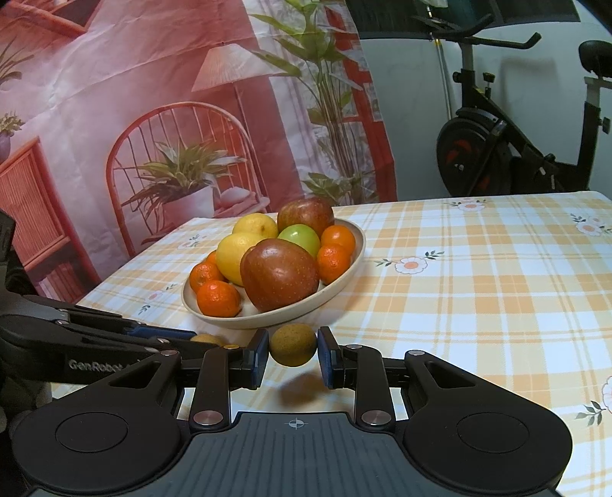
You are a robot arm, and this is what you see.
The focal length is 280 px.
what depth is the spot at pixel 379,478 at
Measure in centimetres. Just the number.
3.9

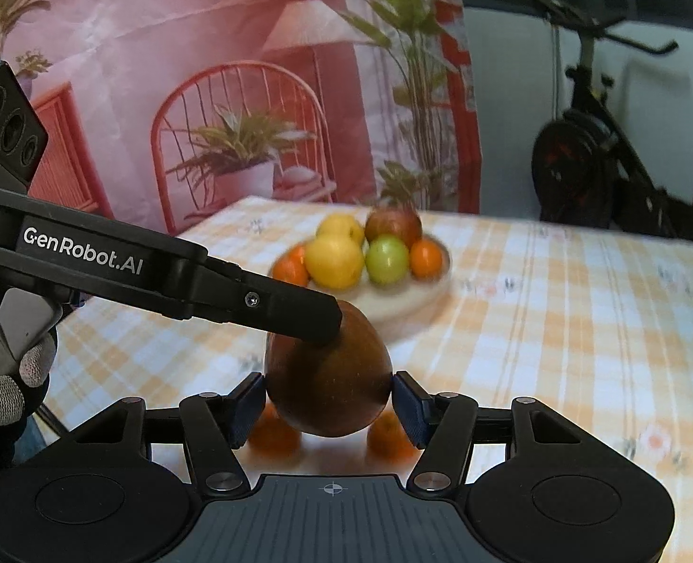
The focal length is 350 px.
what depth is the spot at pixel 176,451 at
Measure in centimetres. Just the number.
22.6

